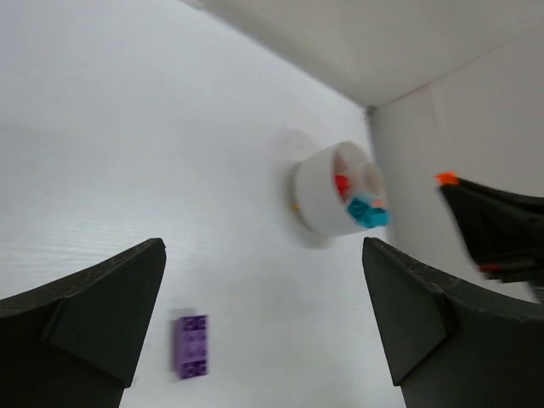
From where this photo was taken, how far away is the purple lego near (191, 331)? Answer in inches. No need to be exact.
14in
